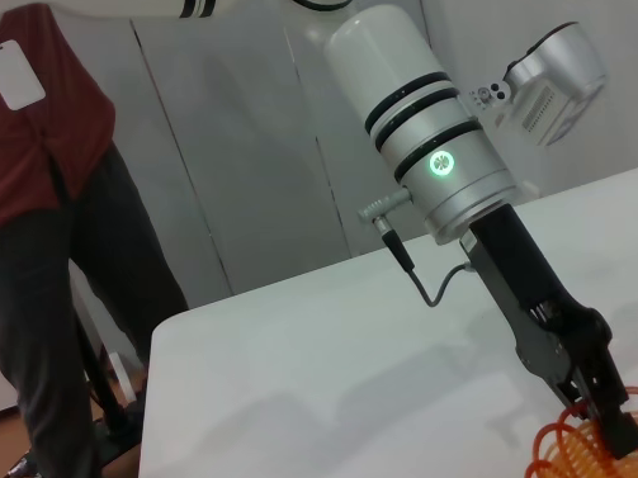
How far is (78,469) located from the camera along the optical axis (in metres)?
1.541

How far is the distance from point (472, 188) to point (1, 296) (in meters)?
1.106

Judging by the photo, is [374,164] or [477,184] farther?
[374,164]

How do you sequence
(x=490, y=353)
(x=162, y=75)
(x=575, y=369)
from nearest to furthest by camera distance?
(x=575, y=369), (x=490, y=353), (x=162, y=75)

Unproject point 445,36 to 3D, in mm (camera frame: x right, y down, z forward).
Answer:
(328, -525, 1980)

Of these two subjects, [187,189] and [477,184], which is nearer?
[477,184]

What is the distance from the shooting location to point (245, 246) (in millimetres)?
2229

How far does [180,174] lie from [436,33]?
2.602ft

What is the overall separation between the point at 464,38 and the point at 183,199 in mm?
879

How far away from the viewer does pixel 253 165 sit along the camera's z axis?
83.80 inches

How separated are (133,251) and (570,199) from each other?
93.4cm

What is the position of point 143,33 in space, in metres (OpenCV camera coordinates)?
(-0.440, -0.518, 1.969)

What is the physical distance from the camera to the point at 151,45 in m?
1.982

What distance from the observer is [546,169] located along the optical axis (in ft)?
5.055

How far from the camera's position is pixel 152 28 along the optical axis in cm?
196.6

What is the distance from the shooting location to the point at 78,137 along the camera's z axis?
1354mm

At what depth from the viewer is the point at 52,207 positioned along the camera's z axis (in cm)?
133.0

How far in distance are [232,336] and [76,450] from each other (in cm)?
93.5

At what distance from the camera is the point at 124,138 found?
207.2 cm

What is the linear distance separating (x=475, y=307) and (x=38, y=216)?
0.888 metres

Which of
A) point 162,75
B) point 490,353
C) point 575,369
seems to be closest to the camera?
point 575,369

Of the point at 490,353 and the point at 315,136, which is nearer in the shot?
the point at 490,353

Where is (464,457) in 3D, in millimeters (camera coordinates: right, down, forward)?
(95, 142, 499)
